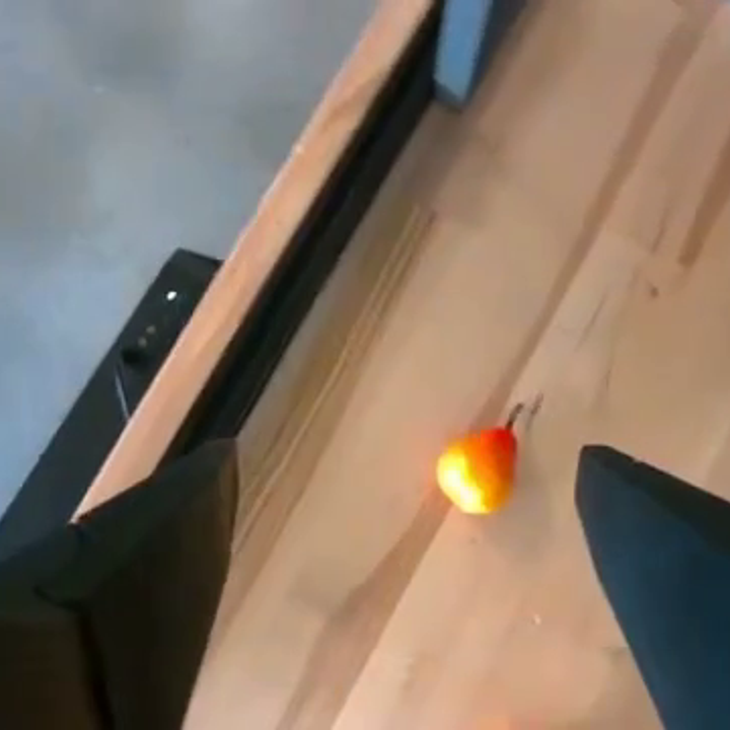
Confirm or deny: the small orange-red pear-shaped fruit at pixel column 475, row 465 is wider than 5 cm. No.
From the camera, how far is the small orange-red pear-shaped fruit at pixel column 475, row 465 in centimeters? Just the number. 25.7
